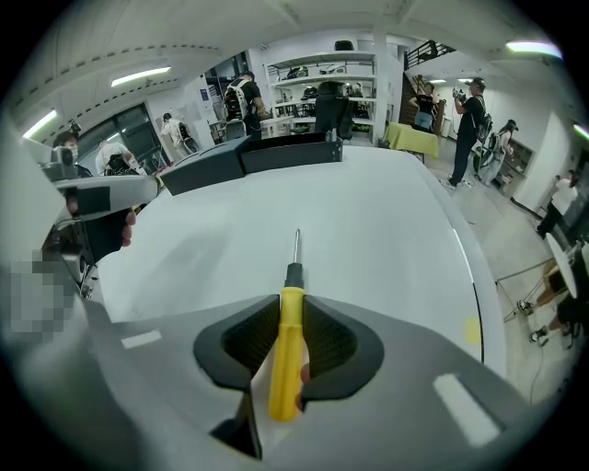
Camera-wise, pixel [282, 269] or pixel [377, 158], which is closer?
pixel [282, 269]
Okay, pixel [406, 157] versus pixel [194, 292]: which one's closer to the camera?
pixel [194, 292]
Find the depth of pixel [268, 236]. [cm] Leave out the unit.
16.8
